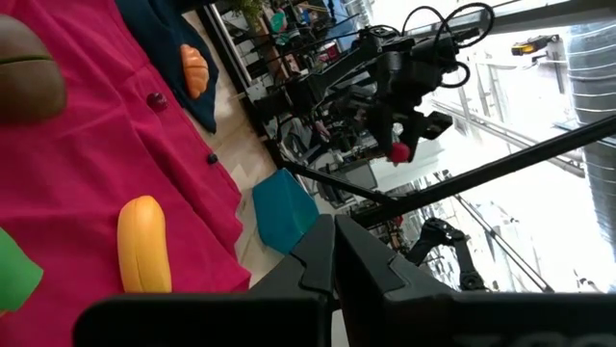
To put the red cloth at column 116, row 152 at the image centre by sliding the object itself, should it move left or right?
Right
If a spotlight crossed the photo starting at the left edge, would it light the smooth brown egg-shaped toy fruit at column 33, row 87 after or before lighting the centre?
Before
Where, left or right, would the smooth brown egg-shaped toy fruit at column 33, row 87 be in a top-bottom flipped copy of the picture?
Left
